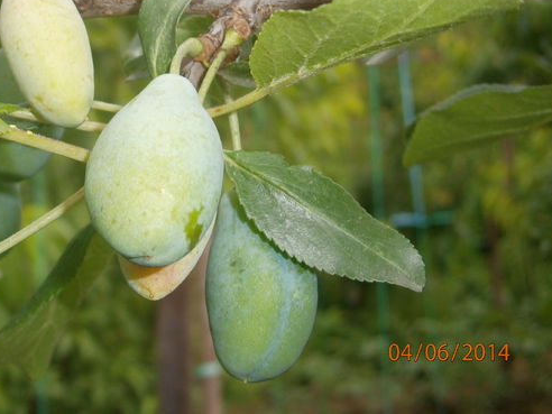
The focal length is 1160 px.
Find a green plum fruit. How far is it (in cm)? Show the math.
Location: (156, 173)
Opposite edges: (140, 263), (174, 76)
Span in the image = sqrt((174 - 140)**2 + (263 - 76)**2) = 190 px
Actual span ~ 4.0 cm
Distance from the camera = focal length * actual span / span in the image = 1160 * 4.0 / 190 = 24.4 cm
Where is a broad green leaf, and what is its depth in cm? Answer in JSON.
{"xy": [396, 0], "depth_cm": 25.3}
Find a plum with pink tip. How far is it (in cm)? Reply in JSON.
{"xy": [46, 44], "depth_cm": 26.2}
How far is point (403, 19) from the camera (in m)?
0.255
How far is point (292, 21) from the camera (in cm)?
26.1
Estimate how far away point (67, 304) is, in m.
0.371
